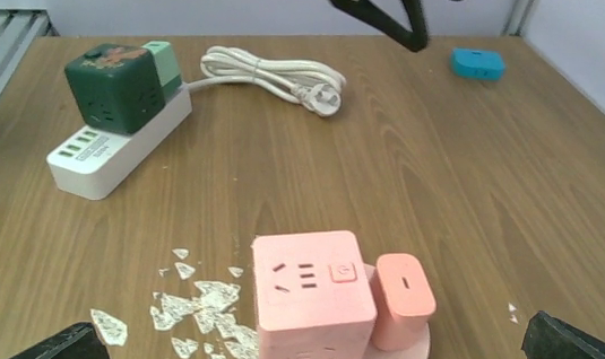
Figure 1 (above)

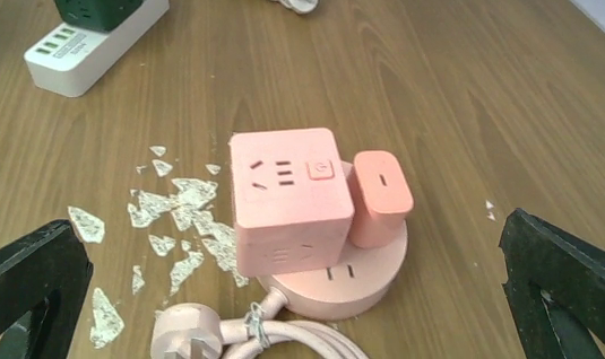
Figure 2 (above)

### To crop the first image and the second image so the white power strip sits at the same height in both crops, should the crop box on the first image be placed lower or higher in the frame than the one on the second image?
Lower

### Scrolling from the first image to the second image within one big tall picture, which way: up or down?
Down

